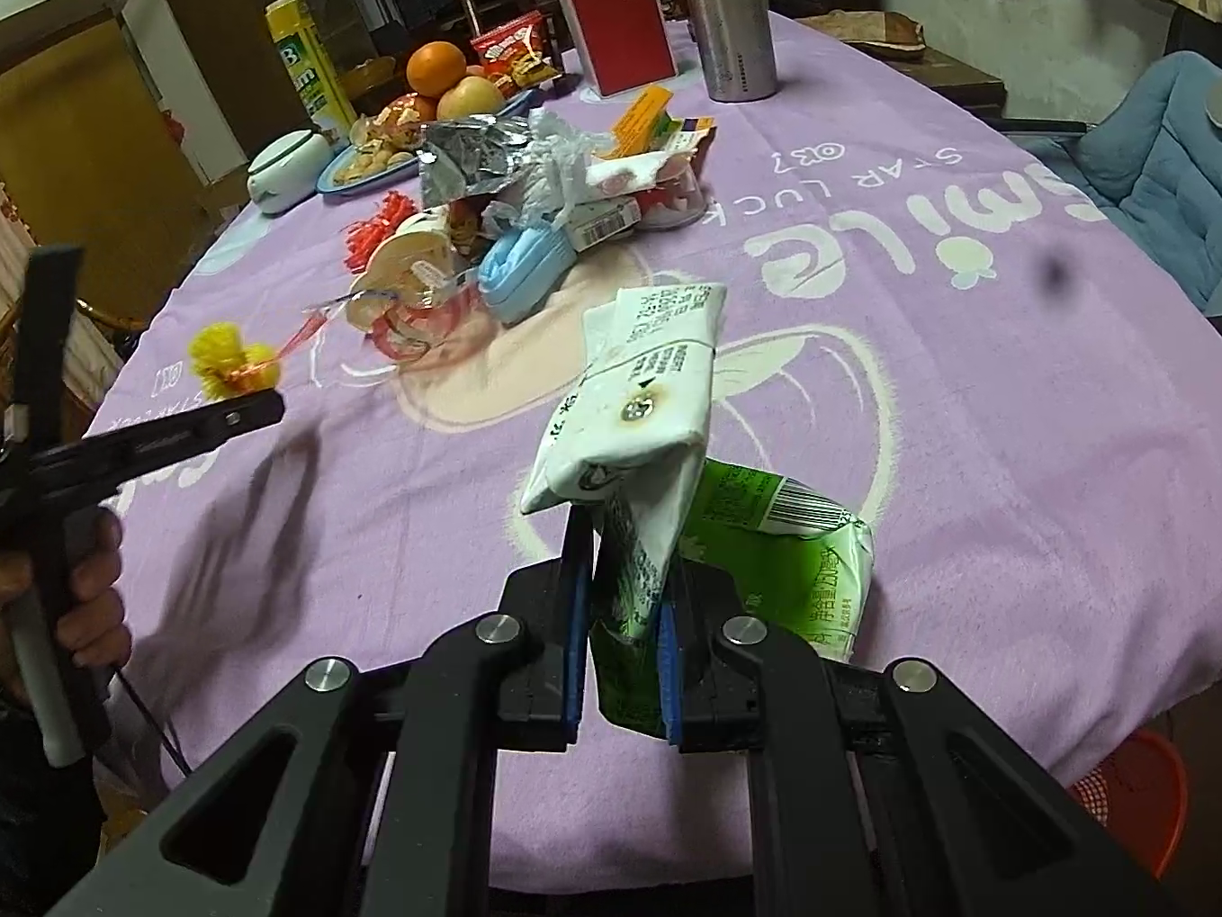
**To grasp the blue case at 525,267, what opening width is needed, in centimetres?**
4.3cm.

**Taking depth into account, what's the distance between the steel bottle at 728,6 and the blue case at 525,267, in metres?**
0.318m.

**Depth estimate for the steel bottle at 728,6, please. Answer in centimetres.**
39.4cm.

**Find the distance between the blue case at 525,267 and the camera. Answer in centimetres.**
29.4cm.

